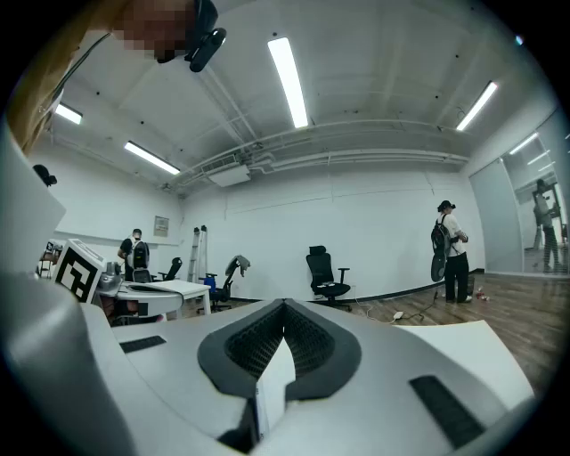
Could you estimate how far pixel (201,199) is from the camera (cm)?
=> 339.5 cm
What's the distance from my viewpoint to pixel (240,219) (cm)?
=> 299.5 cm
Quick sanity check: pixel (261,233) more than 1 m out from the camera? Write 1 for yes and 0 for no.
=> 1
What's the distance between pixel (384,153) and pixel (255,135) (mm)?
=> 2519 mm
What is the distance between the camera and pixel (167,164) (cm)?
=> 191.4 cm
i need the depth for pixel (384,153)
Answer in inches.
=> 80.0 in
